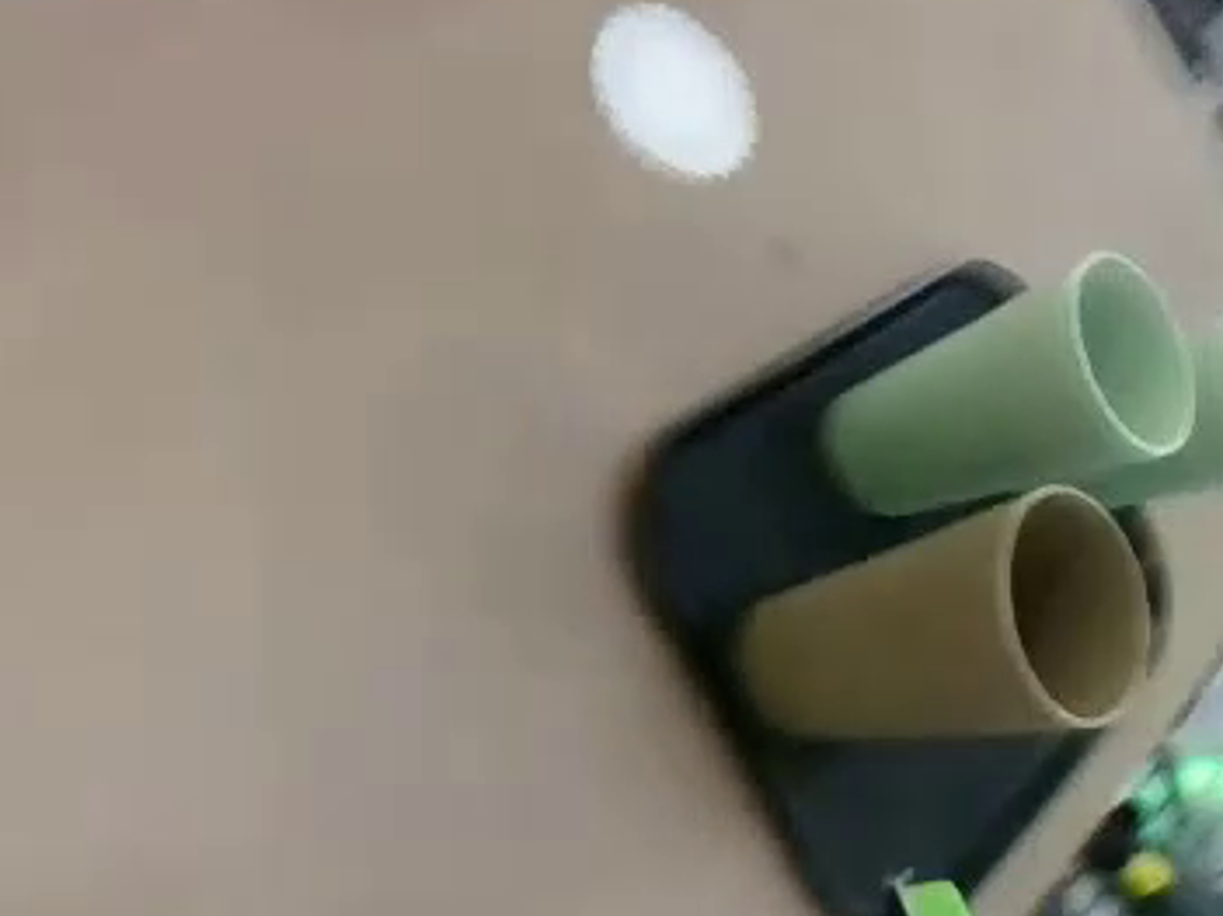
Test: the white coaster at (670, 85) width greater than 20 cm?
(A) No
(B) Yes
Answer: A
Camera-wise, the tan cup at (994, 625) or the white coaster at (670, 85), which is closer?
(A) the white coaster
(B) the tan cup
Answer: B
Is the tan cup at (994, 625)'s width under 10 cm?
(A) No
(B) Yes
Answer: B
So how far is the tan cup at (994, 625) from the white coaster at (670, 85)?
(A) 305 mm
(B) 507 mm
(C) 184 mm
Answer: A
